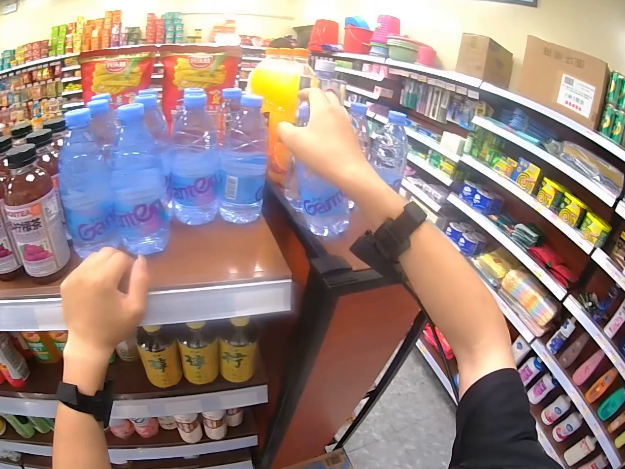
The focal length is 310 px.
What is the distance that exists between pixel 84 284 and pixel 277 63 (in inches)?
22.99

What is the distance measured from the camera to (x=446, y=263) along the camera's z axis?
0.286 m

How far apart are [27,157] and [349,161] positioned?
362 mm

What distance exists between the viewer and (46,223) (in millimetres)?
257

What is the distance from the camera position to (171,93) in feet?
1.994

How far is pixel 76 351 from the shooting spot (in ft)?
0.782

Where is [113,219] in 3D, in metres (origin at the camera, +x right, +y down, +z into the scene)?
(-0.247, -0.021, 0.334)

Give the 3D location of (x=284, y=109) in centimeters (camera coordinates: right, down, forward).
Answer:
(-4.8, -23.7, 55.5)

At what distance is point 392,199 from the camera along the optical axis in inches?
11.83

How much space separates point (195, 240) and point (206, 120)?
188 mm

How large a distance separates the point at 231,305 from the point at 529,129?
183.7 centimetres

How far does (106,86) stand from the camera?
1.776 ft

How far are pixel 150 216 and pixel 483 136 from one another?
178.3 cm

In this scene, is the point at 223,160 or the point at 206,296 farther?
the point at 223,160

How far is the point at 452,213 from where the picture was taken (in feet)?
6.165

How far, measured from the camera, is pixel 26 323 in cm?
24.9

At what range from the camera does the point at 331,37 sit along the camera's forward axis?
9.712 feet

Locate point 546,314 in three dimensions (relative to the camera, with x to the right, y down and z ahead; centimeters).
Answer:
(119.9, 37.6, 120.6)

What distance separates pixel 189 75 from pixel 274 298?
1.806 feet
